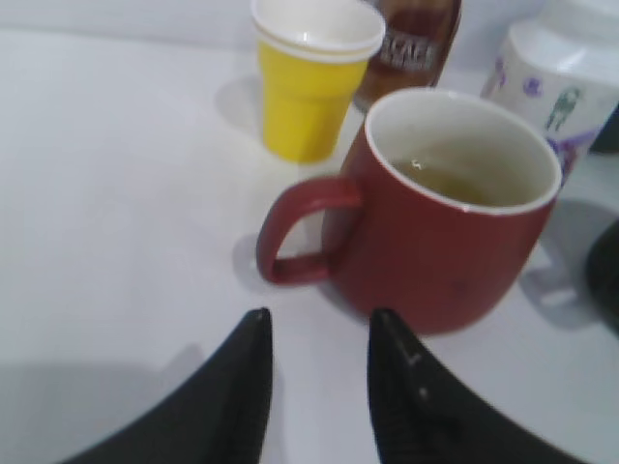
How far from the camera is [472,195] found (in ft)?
0.698

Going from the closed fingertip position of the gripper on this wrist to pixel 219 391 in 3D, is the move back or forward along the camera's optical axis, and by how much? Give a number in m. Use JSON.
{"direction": "back", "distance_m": 0.041}

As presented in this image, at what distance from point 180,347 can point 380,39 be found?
177 mm

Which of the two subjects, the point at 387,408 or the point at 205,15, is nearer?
the point at 387,408

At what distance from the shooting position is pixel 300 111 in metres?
0.262

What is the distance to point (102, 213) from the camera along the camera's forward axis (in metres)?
0.242

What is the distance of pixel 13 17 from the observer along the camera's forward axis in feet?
1.148

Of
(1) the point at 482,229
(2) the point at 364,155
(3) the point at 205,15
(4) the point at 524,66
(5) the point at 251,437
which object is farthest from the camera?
(3) the point at 205,15

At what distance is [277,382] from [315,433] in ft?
0.081

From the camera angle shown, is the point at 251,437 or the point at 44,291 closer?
the point at 251,437

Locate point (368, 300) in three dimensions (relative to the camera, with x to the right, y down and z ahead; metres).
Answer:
(0.025, 0.036, 0.201)

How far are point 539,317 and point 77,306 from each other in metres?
0.214

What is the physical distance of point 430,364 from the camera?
3.52 inches

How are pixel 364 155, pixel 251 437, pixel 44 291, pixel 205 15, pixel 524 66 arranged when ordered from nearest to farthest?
pixel 251 437 < pixel 364 155 < pixel 44 291 < pixel 524 66 < pixel 205 15

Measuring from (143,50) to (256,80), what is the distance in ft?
0.294

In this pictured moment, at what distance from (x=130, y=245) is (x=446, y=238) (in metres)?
0.150

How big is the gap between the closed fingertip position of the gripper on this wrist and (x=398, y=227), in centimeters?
6.5

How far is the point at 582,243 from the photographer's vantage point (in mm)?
278

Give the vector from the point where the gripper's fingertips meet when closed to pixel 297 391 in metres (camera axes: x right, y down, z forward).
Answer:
(-0.008, 0.035, 0.072)

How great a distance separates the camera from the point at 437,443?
0.066 metres

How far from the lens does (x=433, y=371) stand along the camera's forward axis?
0.087m

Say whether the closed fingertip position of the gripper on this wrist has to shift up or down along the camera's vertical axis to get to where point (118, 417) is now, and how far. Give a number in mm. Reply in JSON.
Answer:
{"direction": "down", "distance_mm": 38}

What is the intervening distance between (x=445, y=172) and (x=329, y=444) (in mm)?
126

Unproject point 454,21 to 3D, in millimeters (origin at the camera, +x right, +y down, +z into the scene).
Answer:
(90, -121, 298)

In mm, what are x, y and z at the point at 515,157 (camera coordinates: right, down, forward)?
(85, -25, 199)

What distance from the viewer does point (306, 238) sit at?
0.248 meters

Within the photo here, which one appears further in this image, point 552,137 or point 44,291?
point 552,137
